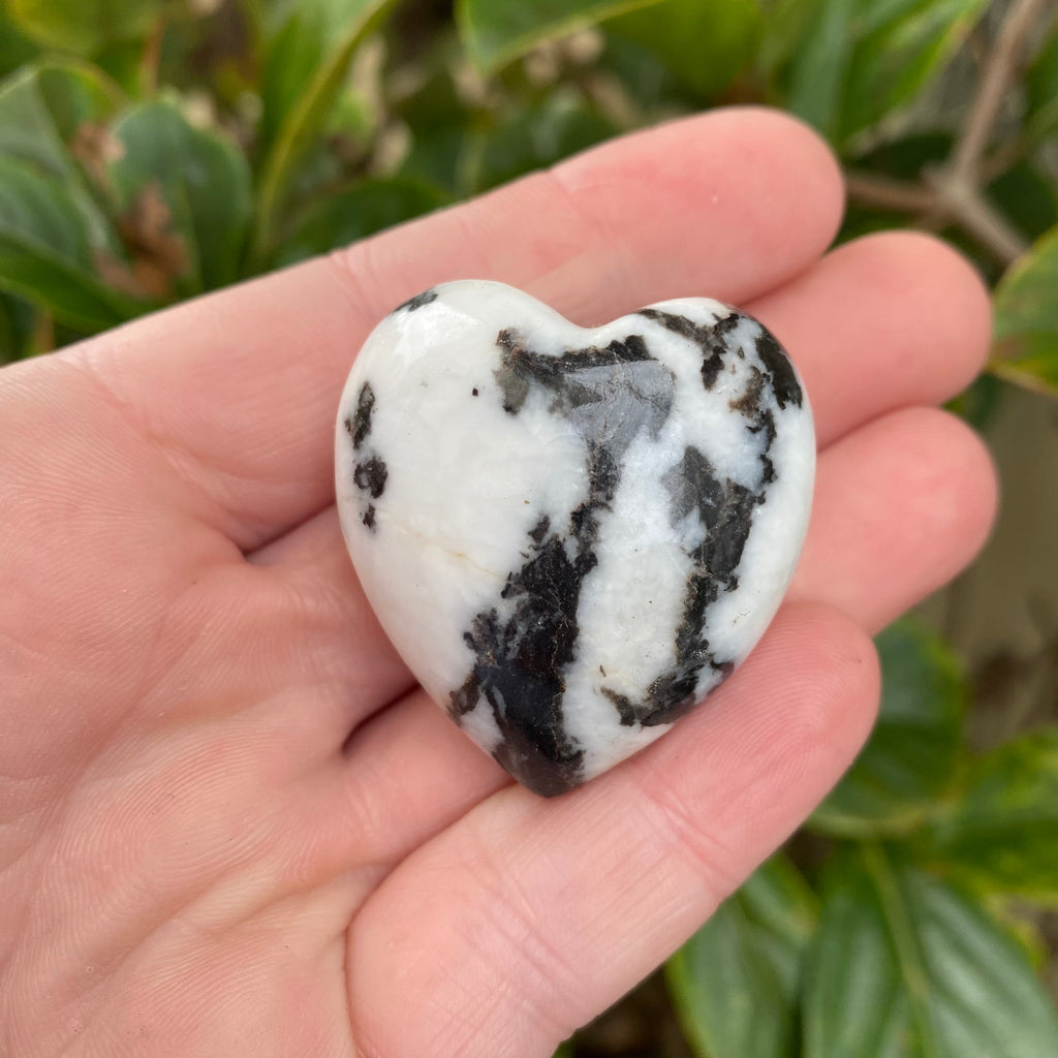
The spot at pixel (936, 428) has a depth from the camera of 0.171 meters.
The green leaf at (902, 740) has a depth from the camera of 0.185 meters.
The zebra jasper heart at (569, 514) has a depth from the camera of 0.145 meters.
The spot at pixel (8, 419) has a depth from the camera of 0.152 meters.
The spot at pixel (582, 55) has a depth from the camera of 0.214 meters.
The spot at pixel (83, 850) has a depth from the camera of 0.150 meters.
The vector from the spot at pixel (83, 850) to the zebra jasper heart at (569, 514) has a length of 0.057 meters.
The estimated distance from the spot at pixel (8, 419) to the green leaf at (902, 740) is 0.107 meters.
